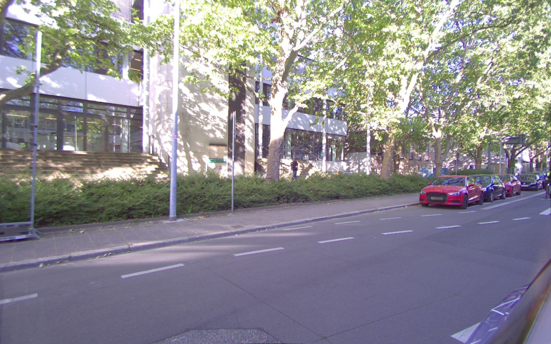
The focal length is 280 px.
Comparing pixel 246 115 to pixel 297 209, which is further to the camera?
pixel 246 115

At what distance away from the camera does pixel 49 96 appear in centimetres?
1672

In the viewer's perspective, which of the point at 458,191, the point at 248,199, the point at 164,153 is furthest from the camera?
the point at 164,153

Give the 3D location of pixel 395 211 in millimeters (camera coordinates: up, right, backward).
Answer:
(-1591, 4791, -11032)

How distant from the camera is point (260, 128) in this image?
21.5 m

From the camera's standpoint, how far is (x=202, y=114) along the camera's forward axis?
17405mm

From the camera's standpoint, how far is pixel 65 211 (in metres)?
6.65

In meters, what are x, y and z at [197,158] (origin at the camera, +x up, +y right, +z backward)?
(0.60, -4.52, -17.19)

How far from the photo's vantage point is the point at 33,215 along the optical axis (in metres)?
6.25

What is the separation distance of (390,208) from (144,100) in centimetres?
1399

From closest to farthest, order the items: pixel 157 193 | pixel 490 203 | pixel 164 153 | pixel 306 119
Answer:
pixel 157 193 < pixel 490 203 < pixel 164 153 < pixel 306 119

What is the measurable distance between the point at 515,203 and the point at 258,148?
15.1 metres

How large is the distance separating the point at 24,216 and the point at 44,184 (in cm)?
115

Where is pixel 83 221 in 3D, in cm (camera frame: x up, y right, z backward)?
(-122, -455, -688)

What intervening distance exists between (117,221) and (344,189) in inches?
398

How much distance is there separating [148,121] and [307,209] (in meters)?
11.0

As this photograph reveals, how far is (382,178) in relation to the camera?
16.8 meters

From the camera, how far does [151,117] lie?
1719cm

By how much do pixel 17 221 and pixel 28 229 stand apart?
33 cm

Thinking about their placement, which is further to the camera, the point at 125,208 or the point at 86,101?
the point at 86,101

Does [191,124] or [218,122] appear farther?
[218,122]

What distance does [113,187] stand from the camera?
318 inches

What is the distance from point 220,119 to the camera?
18160 mm
